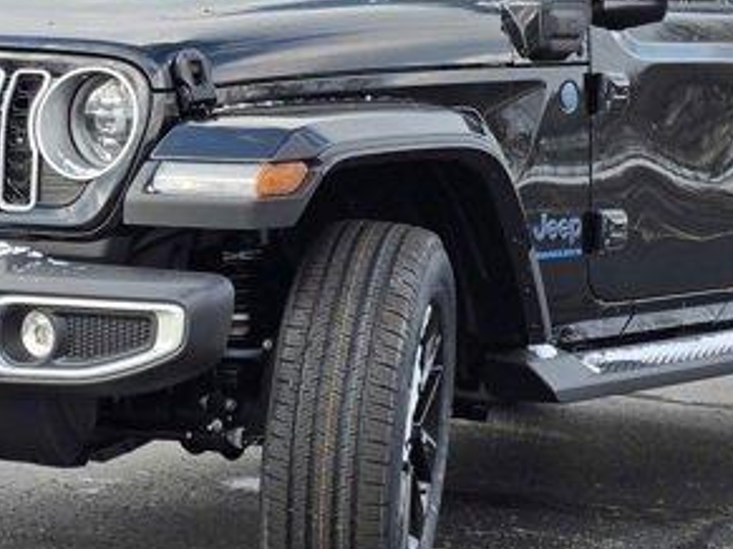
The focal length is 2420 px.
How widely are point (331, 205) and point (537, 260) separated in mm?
672

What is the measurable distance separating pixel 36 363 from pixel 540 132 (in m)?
1.56

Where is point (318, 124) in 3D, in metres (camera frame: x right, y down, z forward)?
(-0.10, -0.30, 4.87)

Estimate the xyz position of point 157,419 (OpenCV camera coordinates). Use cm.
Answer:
(-45, 31, 520)

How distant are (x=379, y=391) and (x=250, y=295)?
0.50 meters

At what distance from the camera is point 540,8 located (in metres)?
5.68

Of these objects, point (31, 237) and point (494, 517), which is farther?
point (494, 517)

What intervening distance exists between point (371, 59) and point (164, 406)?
88 centimetres

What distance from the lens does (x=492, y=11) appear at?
5682mm

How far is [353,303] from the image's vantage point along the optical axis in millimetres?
4965

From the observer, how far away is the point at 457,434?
797cm

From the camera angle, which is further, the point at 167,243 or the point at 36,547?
the point at 36,547

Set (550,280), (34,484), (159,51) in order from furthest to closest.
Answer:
(34,484), (550,280), (159,51)

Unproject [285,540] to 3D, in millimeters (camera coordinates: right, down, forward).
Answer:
(-167, 550, 5024)

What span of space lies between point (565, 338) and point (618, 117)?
0.57 metres

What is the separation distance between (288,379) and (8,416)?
574mm

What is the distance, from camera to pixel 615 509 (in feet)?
22.3

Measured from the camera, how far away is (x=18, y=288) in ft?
15.4

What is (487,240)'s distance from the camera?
5569 millimetres

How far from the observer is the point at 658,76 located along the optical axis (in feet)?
20.3

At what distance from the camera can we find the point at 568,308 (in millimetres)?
5958

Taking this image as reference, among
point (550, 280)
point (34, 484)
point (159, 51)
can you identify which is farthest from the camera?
point (34, 484)
